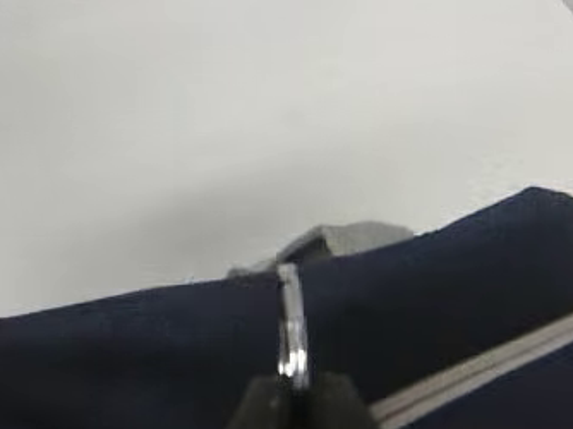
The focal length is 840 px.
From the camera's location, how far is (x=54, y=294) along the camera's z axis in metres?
0.38

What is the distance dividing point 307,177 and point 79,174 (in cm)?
11.2

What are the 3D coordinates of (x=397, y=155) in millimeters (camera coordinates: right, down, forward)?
(57, -30, 433)

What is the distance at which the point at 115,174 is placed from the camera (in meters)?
0.42

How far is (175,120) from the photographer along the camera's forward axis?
435 mm

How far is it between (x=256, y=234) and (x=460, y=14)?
0.615 feet

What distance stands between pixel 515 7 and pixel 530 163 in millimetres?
110

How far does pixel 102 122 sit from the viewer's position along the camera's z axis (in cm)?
43.2

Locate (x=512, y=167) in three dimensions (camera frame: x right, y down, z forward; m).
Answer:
(0.116, -0.024, 0.432)

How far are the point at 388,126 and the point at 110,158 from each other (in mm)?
143

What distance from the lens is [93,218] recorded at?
0.40 meters

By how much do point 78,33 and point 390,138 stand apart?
0.578ft

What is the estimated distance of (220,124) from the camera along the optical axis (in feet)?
1.43

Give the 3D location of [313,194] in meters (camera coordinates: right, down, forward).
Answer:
(0.013, -0.010, 0.417)

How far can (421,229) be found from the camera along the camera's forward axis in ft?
1.34

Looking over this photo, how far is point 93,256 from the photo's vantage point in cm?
39.2

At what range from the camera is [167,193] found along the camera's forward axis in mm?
412

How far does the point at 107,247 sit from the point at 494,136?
0.678ft
